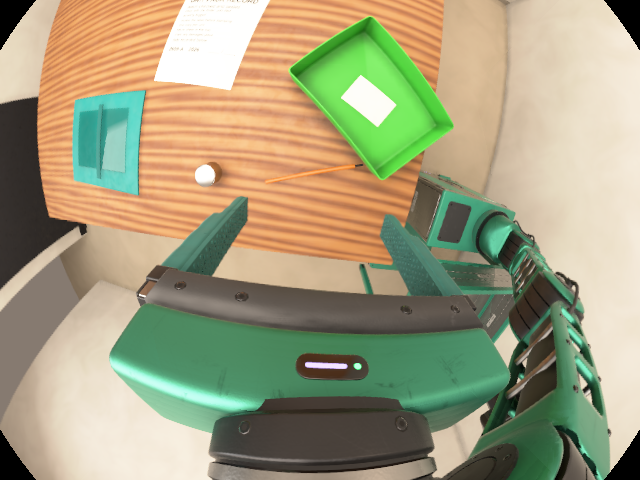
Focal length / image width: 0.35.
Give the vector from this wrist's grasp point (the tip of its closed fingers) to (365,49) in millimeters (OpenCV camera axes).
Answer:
(128, -497, 240)

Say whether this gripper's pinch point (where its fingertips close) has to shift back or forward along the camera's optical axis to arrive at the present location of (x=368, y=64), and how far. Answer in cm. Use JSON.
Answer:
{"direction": "forward", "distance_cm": 26.2}

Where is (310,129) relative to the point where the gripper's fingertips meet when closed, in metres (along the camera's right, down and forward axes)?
(-0.023, -0.281, 0.356)

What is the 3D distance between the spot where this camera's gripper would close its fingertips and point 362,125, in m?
0.470

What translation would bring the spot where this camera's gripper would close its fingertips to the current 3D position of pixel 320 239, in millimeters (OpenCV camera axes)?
(5, 20, 514)

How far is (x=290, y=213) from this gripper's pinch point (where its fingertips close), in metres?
0.483

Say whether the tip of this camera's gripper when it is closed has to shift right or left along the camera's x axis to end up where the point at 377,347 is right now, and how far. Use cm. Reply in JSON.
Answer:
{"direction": "right", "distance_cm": 2.0}

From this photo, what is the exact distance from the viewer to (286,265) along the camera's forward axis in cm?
167.9

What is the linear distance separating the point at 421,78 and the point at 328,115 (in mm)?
262

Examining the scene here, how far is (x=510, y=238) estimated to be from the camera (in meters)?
0.526

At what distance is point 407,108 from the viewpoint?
52.5 centimetres

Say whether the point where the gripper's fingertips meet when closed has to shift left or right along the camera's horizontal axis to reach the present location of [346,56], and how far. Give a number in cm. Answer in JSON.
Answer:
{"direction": "right", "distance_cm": 7.5}

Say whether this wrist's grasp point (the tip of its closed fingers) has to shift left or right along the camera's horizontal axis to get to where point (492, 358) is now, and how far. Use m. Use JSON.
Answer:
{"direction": "right", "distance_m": 0.063}

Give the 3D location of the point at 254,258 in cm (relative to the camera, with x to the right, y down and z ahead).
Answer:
(-49.7, 14.0, 164.8)

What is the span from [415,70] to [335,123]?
0.256 meters

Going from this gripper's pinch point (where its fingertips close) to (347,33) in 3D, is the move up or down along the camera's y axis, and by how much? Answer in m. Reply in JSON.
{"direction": "up", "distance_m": 0.486}

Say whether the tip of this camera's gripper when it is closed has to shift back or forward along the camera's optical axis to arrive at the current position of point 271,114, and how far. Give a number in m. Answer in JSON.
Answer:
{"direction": "forward", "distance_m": 0.333}

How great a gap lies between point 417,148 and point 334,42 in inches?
13.86

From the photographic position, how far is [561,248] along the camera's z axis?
27.04 inches

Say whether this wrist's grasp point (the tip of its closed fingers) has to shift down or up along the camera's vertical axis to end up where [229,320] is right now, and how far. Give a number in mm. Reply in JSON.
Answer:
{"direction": "down", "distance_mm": 46}
